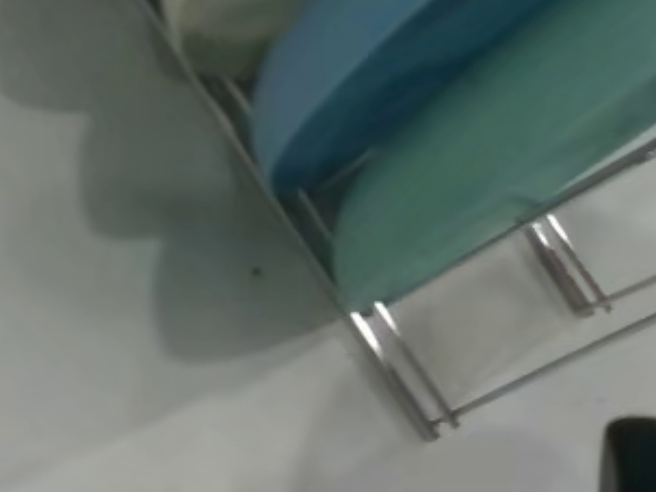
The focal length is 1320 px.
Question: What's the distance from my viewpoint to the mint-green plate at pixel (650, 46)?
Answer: 232 mm

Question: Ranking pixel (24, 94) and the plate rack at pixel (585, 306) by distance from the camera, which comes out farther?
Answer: The plate rack at pixel (585, 306)

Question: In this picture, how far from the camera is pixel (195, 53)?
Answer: 332 mm

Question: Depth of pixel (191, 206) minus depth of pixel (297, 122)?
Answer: 73 mm

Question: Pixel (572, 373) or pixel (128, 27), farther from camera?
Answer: Pixel (572, 373)

